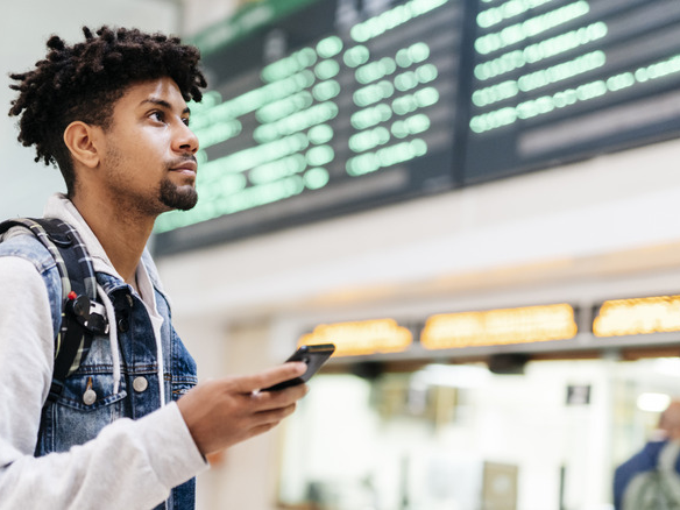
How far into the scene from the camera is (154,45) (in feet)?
4.93

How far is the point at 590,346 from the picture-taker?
5229mm

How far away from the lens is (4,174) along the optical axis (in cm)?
628

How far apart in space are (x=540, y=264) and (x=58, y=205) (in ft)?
12.5

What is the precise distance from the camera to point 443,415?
6.31 m

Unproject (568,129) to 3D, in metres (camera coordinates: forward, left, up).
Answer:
(4.48, -1.08, 0.59)

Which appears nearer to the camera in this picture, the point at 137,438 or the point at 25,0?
the point at 137,438

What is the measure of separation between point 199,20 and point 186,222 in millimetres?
1773

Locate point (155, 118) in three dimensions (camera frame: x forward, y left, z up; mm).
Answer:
(1472, 290, 215)

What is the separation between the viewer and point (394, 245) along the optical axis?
5.34m

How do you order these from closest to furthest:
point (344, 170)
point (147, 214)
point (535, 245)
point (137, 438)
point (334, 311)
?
point (137, 438) → point (147, 214) → point (535, 245) → point (344, 170) → point (334, 311)

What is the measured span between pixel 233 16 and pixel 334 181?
183 centimetres

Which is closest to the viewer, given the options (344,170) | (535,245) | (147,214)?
(147,214)

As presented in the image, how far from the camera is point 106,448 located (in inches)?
40.7

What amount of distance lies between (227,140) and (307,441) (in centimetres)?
237

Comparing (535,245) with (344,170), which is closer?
(535,245)

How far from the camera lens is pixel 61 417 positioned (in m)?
1.18

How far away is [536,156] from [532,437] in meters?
1.98

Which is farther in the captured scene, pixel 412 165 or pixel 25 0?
pixel 25 0

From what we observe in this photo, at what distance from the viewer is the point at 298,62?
6.06 meters

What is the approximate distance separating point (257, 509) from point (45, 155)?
6.17m

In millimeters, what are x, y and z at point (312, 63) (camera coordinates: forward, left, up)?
(5951, 173, 1210)

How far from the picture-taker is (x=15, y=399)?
1.09 m
